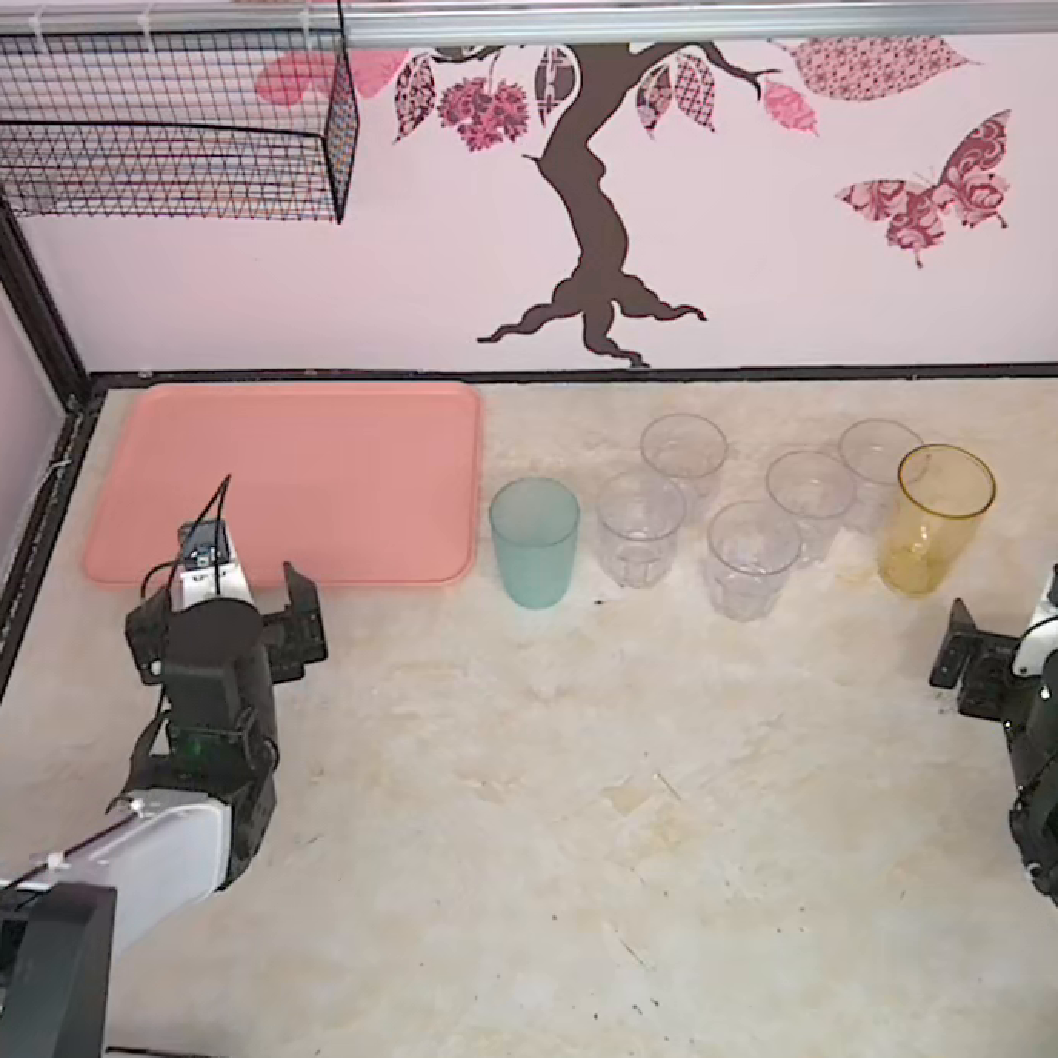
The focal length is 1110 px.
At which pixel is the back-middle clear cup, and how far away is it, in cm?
(814, 488), 108.3 cm
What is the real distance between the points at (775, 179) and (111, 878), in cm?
87.1
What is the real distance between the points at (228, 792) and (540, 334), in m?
0.688
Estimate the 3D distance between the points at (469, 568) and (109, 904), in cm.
60.5
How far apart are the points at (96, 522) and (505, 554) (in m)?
0.420
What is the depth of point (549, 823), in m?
0.919
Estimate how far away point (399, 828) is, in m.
0.916
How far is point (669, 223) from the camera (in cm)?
114.9
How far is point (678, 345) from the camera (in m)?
1.242
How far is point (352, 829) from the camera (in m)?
0.919
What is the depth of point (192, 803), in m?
0.635
